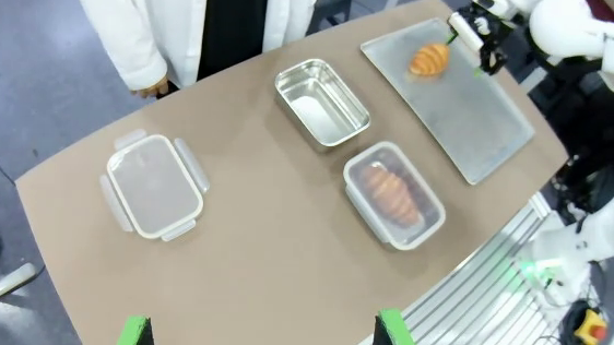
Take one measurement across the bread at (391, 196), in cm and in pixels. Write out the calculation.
True size ≈ 13.6 cm
Endpoints: (371, 164), (410, 225)
Apparent size = √((410 - 371)² + (225 - 164)²) = 72 px
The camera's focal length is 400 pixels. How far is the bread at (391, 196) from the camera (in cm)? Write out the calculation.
Distance = focal length · true size / apparent size = 400 · 13.6 / 72 = 75.6 cm
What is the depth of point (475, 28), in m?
0.584
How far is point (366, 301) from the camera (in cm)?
67.3
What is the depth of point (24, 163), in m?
1.585
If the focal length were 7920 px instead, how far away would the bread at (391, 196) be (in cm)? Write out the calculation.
Distance = focal length · true size / apparent size = 7920 · 13.6 / 72 = 1496.0 cm
